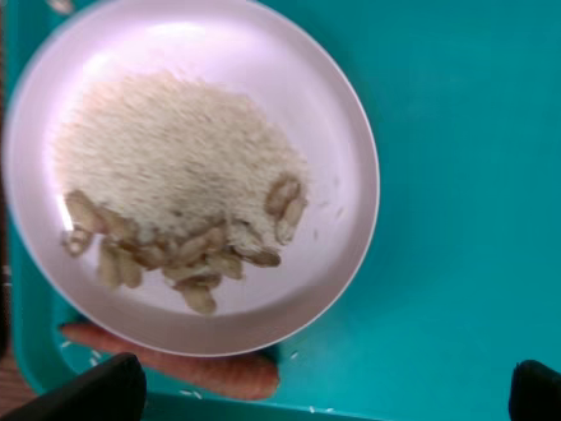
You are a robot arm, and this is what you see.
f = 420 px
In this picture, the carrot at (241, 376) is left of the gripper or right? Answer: Left.
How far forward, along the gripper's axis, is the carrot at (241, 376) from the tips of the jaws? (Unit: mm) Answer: 103 mm.
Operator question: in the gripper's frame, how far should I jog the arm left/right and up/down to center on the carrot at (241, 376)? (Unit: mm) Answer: 49 mm to the left; 105 mm down.
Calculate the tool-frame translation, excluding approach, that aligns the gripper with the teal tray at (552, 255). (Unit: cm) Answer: 13 cm to the right; 5 cm down.
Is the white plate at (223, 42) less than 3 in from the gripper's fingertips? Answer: No.
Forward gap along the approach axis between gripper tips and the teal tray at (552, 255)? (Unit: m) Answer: 0.14 m.
